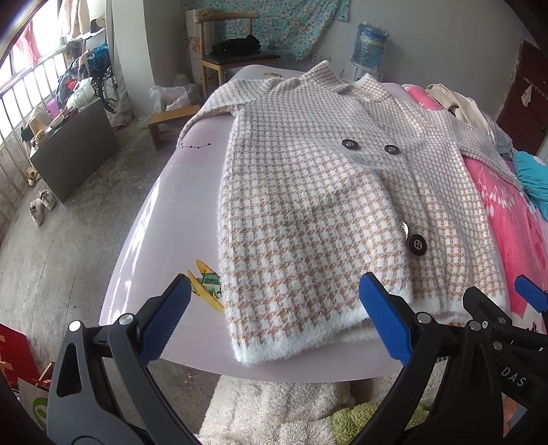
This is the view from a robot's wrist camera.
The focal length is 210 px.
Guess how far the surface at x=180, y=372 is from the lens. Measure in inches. The surface at x=180, y=372 sits about 18.9 in away.
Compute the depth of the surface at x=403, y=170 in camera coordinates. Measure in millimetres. Its depth is about 254 mm.
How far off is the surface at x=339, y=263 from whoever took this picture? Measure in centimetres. It's 19.4 cm away.
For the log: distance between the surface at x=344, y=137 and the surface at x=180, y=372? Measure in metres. It comes to 0.758 m.
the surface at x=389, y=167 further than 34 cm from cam nope
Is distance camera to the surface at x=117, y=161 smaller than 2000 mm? yep
